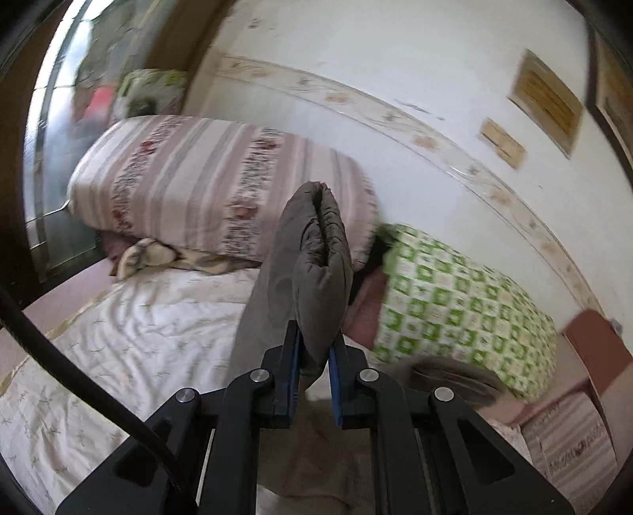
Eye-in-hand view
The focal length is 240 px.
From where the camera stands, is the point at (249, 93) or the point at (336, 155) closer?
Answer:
point at (336, 155)
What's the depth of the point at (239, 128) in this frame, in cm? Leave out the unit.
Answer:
52.7
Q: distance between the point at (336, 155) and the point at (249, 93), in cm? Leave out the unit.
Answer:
42.8
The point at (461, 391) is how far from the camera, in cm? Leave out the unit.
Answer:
34.2
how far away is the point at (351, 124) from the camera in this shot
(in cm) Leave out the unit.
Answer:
64.5
